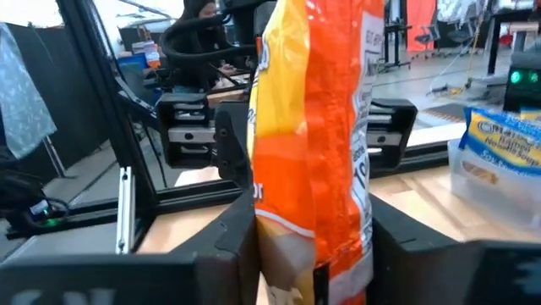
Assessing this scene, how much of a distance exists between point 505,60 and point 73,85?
18.101ft

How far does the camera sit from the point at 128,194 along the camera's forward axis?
0.461 m

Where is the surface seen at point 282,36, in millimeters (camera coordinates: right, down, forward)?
(3, -28, 67)

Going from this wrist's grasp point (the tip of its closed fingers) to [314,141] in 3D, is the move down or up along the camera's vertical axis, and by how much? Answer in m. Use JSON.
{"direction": "up", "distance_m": 0.021}

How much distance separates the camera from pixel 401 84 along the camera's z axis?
13.856ft

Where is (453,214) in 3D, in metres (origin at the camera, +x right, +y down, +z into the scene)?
(0.261, 0.089, 0.391)

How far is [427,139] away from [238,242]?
0.632 m

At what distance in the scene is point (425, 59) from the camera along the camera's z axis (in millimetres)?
5101

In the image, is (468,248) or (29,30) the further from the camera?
(29,30)

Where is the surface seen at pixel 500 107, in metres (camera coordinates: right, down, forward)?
(2.403, -0.474, 2.866)

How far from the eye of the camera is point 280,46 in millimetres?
68

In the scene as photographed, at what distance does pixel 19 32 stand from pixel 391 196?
161.93 inches

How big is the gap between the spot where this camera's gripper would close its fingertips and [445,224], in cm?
35.8

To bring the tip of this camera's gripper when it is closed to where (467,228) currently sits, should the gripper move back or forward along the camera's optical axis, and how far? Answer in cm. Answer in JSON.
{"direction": "forward", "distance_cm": 25.3}

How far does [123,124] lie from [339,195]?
475 millimetres

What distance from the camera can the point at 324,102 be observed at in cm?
6.6

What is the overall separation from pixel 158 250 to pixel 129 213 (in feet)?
0.267

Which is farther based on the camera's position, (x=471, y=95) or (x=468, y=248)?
(x=471, y=95)

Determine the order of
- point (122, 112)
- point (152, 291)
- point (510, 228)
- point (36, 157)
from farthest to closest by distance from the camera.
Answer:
1. point (36, 157)
2. point (122, 112)
3. point (510, 228)
4. point (152, 291)

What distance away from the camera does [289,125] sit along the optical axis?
0.221 feet

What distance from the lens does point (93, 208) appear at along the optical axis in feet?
1.765

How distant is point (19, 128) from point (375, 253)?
370.7 centimetres

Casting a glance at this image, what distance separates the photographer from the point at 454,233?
1.176ft

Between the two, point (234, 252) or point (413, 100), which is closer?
point (234, 252)

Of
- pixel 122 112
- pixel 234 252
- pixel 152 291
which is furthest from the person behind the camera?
pixel 122 112

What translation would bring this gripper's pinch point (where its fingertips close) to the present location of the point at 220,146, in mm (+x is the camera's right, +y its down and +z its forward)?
(-45, -22, 82)

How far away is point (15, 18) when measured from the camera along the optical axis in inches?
116.36
